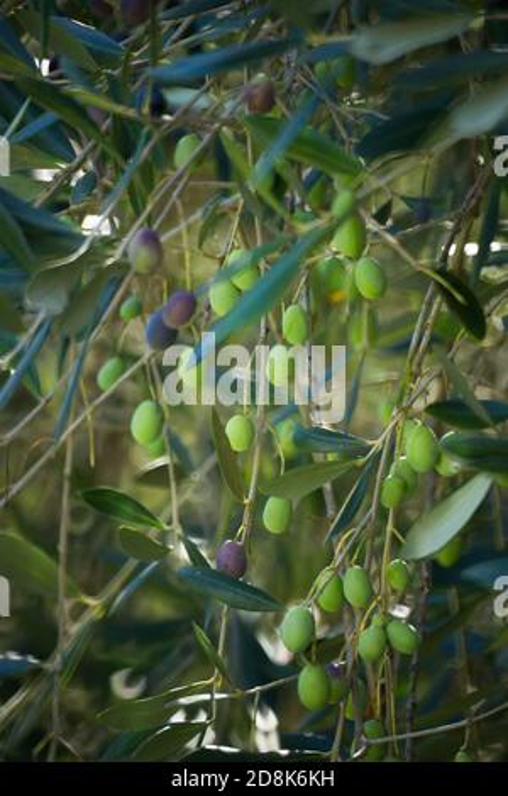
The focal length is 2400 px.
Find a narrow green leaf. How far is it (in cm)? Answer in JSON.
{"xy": [263, 292], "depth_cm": 89.6}
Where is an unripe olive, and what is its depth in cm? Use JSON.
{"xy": [422, 449], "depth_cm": 103.1}
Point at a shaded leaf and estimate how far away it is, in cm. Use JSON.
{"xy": [227, 590], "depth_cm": 106.5}
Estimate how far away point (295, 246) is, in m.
0.913
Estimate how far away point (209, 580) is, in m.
1.062
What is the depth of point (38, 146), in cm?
115.3
